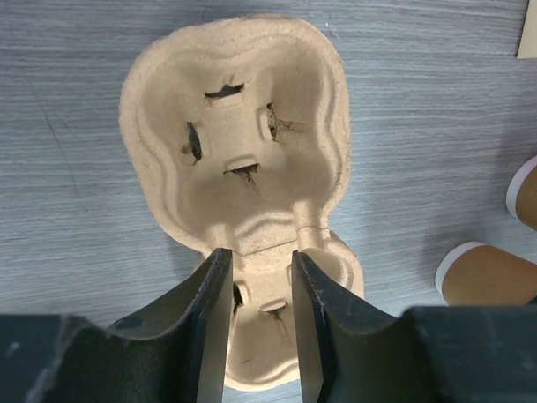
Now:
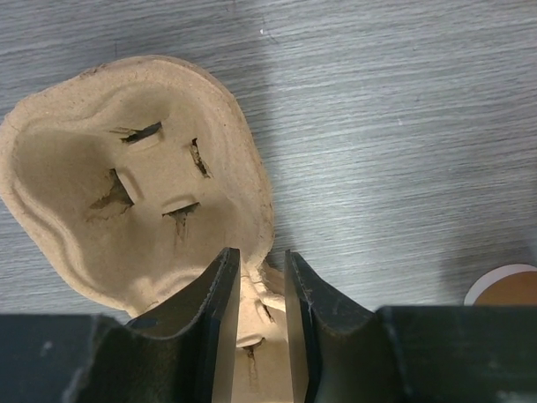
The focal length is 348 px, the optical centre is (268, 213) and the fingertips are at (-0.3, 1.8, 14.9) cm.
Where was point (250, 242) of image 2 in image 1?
[327, 190]
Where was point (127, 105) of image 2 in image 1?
[258, 54]
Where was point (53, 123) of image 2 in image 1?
[194, 58]
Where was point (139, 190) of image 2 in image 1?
[210, 145]
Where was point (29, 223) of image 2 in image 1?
[141, 153]
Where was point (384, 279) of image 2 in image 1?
[381, 252]
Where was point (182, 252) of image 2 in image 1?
[260, 199]
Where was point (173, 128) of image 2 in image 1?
[253, 91]
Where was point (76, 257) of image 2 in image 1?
[172, 193]
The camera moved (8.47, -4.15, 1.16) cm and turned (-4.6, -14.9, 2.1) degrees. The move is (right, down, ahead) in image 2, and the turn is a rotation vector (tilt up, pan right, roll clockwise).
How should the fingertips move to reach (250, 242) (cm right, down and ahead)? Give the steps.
Match in image 1: (327, 190)
Lens distortion: small
With the camera's turn undone = (327, 190) rotated by (4.6, 14.9, -2.1) degrees = (426, 154)
Shift in x = 426 - 250 = 176 px
Pixels from centre = 426 - 268 = 158 px
Depth = (focal length * move right - pixels from centre * move ahead) / shift = (348 * 8.47 - 158 * 1.16) / 176 = (2947.56 - 183.28) / 176 = 2764.28 / 176 = 15.7 cm
Right of the camera = (x - centre x) * depth / focal length = (250 - 268) * 15.7 / 348 = -0.8 cm
Down from the camera = (y - centre y) * depth / focal length = (242 - 213) * 15.7 / 348 = 1.3 cm
Offset = (right, down, depth) - fingertips = (-0.8, 1.3, 15.7) - (-0.3, 1.8, 14.9) = (-0.5, -0.5, 0.8) cm
Would closing now pinch that exact spot? maybe
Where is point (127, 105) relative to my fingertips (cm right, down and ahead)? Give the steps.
Match in image 1: (258, 54)
Lens distortion: small
With the camera's turn undone = (258, 54) rotated by (4.6, 14.9, -2.1) degrees = (345, 13)
Shift in x = 345 - 127 = 218 px
Pixels from centre = 345 - 268 = 77 px
Depth = (focal length * move right - pixels from centre * move ahead) / shift = (348 * 8.47 - 77 * 1.16) / 218 = (2947.56 - 89.32) / 218 = 2858.24 / 218 = 13.1 cm
Right of the camera = (x - centre x) * depth / focal length = (127 - 268) * 13.1 / 348 = -5.3 cm
Down from the camera = (y - centre y) * depth / focal length = (105 - 213) * 13.1 / 348 = -4.1 cm
Offset = (right, down, depth) - fingertips = (-5.3, -4.1, 13.1) - (-0.3, 1.8, 14.9) = (-5.0, -5.9, -1.8) cm
Would closing now pinch that exact spot? no
